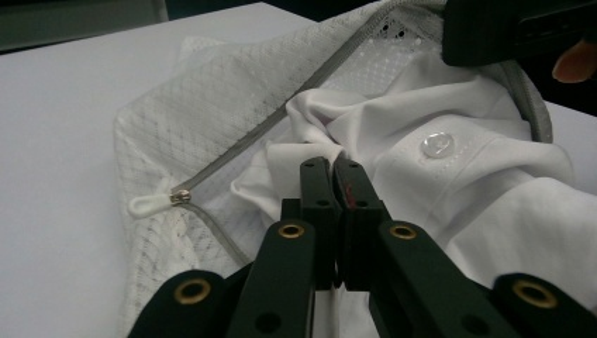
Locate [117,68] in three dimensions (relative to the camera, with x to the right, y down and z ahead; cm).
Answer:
(-18.3, -10.2, 30.7)

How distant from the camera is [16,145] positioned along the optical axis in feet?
0.703

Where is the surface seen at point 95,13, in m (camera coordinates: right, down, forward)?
(-0.900, -0.689, 1.338)

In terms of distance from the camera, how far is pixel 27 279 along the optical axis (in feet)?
0.485

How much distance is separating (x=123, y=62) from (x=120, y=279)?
0.254m

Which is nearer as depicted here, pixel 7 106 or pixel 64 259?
pixel 64 259

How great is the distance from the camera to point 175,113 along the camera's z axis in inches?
6.28

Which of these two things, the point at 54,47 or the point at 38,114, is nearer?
the point at 38,114

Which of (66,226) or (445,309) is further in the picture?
(66,226)

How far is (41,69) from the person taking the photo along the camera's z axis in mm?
292

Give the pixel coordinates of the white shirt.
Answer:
[449, 162]

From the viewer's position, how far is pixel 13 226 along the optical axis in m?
0.168

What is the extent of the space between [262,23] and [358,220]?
430 mm

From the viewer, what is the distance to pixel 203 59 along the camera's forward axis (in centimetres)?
32.8

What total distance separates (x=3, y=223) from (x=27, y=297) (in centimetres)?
5.6

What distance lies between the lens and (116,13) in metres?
1.389

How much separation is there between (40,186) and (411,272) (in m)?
0.227

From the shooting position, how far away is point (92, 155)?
0.213m
